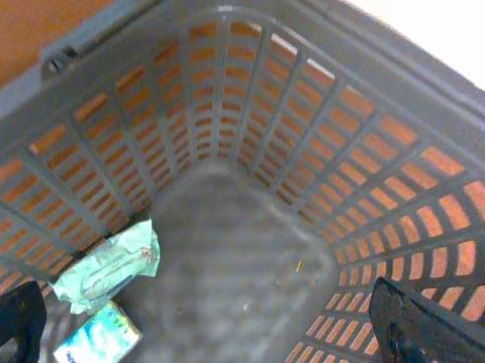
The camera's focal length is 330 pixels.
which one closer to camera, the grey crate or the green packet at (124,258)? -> the grey crate
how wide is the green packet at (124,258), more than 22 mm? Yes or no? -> yes
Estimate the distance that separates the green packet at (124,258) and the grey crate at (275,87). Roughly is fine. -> ~230 mm
